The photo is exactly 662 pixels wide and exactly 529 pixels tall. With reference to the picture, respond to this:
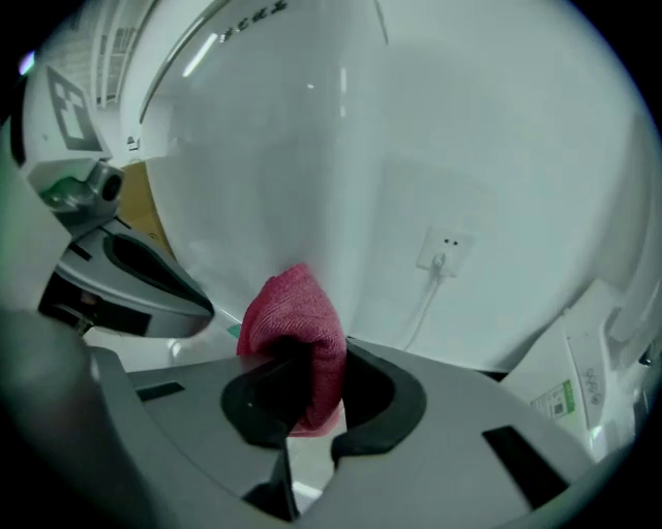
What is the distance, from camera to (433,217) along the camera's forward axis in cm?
22.3

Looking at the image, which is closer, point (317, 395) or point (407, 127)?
point (317, 395)

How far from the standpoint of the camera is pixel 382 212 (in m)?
0.252

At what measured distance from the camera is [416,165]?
19.6 cm

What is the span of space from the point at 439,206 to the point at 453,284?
160mm

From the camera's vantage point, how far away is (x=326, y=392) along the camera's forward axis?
86mm

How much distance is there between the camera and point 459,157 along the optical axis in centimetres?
16.4

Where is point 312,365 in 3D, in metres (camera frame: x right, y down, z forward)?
(-0.011, 0.065, 0.087)

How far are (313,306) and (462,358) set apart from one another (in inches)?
20.75

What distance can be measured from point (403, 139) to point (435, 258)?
0.673ft

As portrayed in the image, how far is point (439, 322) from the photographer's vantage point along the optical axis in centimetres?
31.1

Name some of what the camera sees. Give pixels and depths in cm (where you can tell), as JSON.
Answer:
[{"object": "white toilet", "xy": [278, 155]}, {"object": "wall socket", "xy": [447, 252], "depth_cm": 24.0}]

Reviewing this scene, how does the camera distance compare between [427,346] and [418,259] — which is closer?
[418,259]

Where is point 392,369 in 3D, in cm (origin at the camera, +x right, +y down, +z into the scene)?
(2.9, 5.0, 6.1)

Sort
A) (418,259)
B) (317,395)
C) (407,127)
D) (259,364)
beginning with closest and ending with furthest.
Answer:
(259,364)
(317,395)
(407,127)
(418,259)

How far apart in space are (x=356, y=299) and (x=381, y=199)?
0.743 ft

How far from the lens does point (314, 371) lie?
0.086 metres

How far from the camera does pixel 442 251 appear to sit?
0.242 meters
